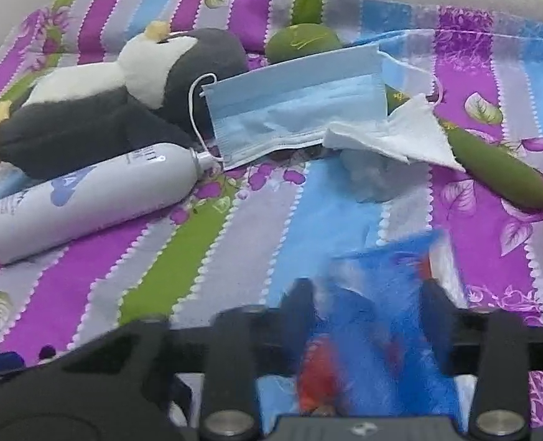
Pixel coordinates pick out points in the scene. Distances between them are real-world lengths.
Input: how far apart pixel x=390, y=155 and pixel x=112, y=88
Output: 29.7 cm
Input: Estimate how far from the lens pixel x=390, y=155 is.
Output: 36.3 cm
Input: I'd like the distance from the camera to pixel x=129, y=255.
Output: 39.1 cm
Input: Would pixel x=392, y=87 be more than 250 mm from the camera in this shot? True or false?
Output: true
